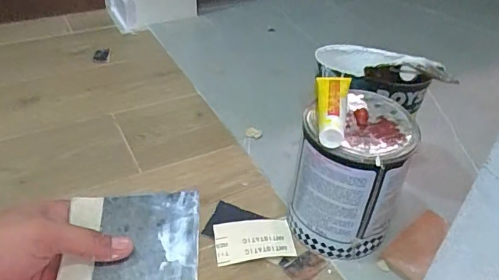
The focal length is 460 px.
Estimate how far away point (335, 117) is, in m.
0.621
